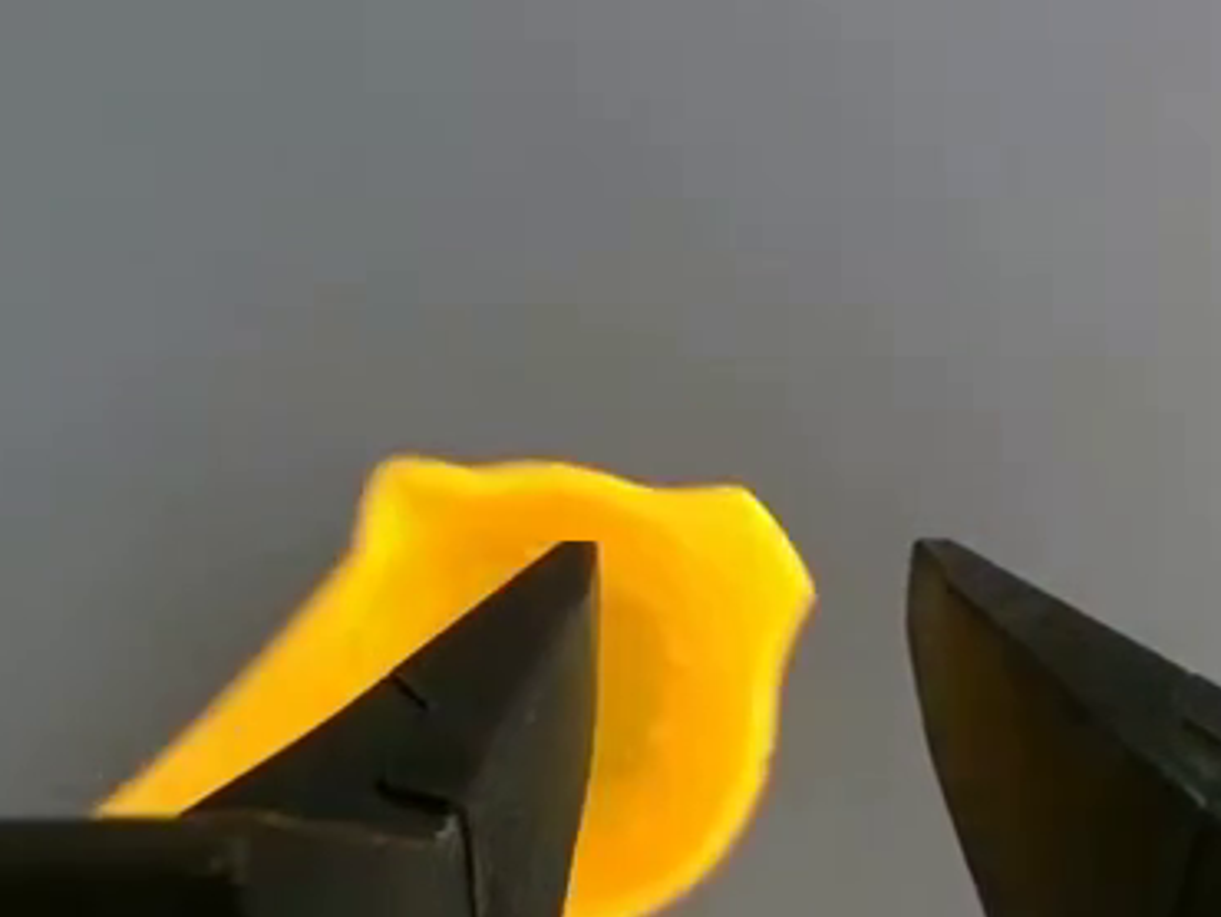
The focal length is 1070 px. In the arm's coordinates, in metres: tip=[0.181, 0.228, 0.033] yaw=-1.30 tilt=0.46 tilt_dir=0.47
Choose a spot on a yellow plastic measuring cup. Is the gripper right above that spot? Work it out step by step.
Yellow plastic measuring cup: at (707, 592)
Where the gripper would land: (788, 604)
Offset right in the picture ≈ -0.008 m
Offset up in the picture ≈ 0.000 m
Picture right, in the arm's axes = (cos(yaw), sin(yaw)) = (cos(-1.30), sin(-1.30)) = (0.267, -0.964)
Picture up, in the arm's axes = (-sin(yaw), cos(yaw)) = (0.964, 0.267)
Move = offset right · picture right + offset up · picture up = -0.008 · (0.267, -0.964) + 0.000 · (0.964, 0.267) = (-0.002, 0.008) m
Target = tip + move = (0.181, 0.228) + (-0.002, 0.008) = (0.179, 0.236) m
Distance to move = √((-0.002)² + 0.008²) = 0.008 m
Lined up (within 0.02 m)? 0.008 < 0.02, so yes
